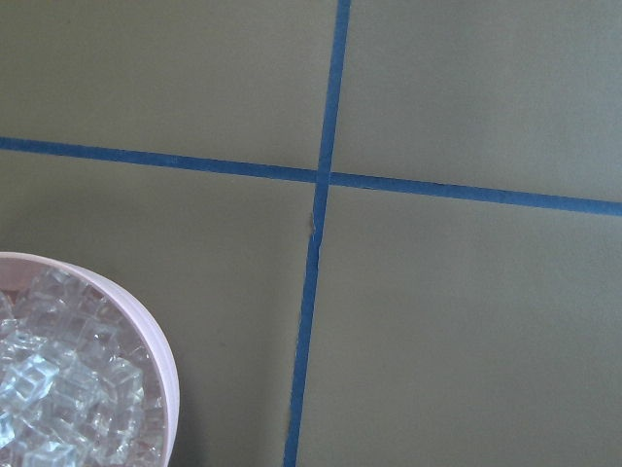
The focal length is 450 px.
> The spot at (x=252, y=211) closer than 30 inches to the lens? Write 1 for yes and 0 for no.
1
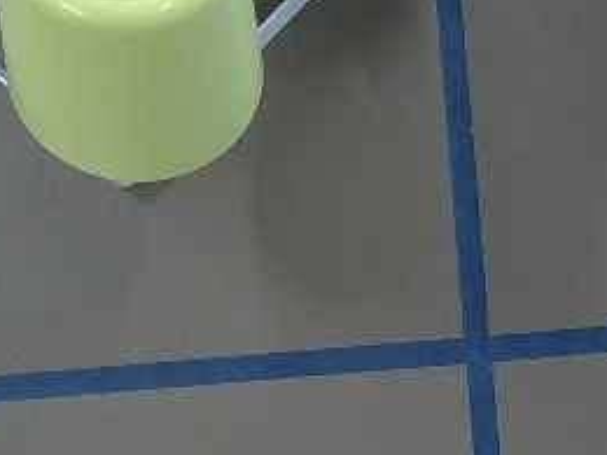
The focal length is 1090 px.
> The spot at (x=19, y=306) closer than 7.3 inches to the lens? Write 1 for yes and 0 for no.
0
